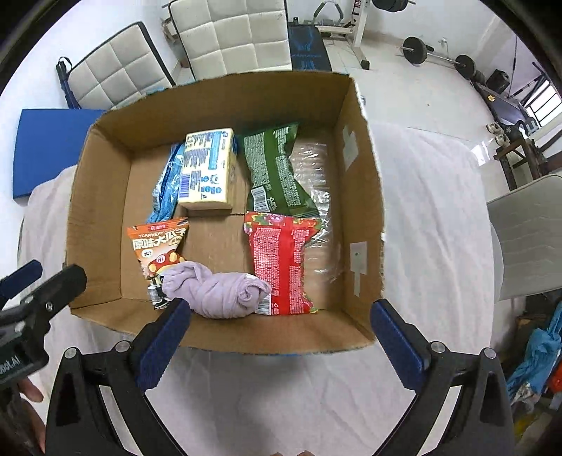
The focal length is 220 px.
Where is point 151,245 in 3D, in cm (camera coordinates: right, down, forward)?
(-14.5, 0.8, 20.8)

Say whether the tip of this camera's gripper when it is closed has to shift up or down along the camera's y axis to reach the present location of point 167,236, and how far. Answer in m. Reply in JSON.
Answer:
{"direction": "up", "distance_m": 0.038}

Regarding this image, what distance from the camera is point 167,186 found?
22.1 centimetres

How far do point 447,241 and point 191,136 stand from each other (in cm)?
34.2

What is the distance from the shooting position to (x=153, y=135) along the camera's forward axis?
0.222 metres

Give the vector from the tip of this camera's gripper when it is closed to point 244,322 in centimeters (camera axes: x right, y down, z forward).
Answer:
(-3.6, 4.5, 6.4)

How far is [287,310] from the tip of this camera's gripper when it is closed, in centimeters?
9.0

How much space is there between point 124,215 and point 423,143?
0.434 m

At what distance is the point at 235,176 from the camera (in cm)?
23.8

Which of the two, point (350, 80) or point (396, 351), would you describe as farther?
point (350, 80)

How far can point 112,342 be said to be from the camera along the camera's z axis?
0.683 feet

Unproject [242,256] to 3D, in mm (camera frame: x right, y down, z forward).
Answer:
(-41, 19, 227)

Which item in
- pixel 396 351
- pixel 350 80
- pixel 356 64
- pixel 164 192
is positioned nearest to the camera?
pixel 396 351

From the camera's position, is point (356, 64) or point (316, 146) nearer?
point (316, 146)

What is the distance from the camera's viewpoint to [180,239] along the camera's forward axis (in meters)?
0.221

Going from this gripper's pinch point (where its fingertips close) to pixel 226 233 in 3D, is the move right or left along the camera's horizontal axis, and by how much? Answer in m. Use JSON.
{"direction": "left", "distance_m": 0.062}

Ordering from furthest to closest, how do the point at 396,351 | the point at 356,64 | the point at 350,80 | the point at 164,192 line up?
the point at 356,64, the point at 164,192, the point at 350,80, the point at 396,351

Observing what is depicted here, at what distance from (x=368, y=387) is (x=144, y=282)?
309 millimetres

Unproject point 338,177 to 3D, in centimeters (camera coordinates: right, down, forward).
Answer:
(6.6, -7.1, 23.5)

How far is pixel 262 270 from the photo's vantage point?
0.705 ft

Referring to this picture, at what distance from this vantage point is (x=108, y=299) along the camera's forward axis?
0.202 meters

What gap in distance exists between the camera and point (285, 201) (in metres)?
0.223

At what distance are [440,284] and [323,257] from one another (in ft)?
0.535

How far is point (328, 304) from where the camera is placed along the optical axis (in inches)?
8.71

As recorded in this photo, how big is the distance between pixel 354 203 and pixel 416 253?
111 mm

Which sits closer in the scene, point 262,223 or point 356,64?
point 262,223

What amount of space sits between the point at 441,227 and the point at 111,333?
47.3 centimetres
